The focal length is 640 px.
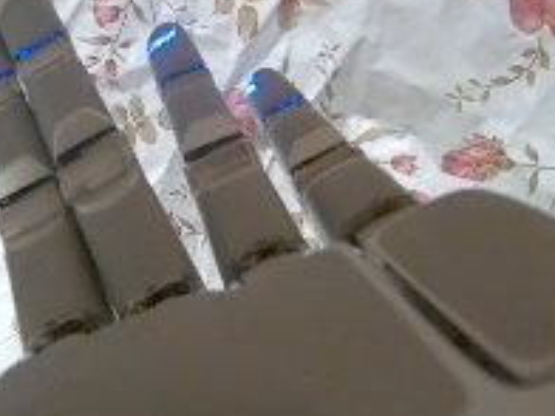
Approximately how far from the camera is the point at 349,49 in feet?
1.645

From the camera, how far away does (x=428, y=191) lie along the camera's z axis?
532 mm

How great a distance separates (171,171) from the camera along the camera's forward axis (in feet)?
1.836

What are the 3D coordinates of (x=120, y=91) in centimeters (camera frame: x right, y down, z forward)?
(-14.0, -9.4, 53.9)

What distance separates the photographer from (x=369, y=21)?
0.494m

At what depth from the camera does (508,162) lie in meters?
0.522

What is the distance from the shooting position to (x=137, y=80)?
53.2cm

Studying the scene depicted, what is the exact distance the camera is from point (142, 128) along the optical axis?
548 mm

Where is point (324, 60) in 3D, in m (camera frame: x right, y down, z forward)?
(0.033, -0.107, 0.505)

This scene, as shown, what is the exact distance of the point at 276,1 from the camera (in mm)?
493

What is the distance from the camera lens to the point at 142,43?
1.732ft

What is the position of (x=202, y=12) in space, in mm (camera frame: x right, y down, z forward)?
(-63, -146, 502)
